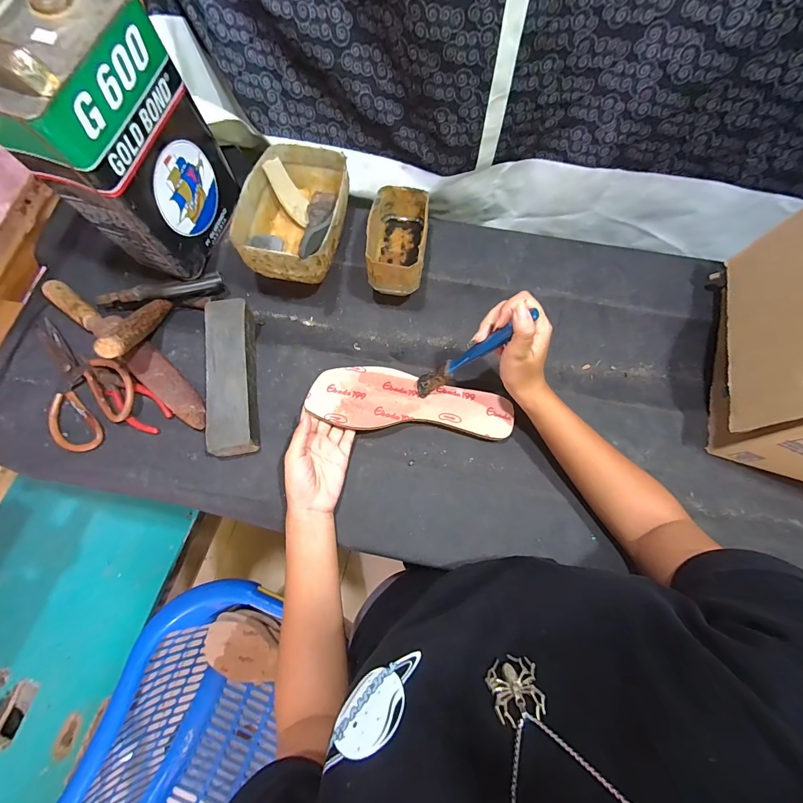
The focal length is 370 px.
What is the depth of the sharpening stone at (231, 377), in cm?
45.5
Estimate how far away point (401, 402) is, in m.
0.44
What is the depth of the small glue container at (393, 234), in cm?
49.6
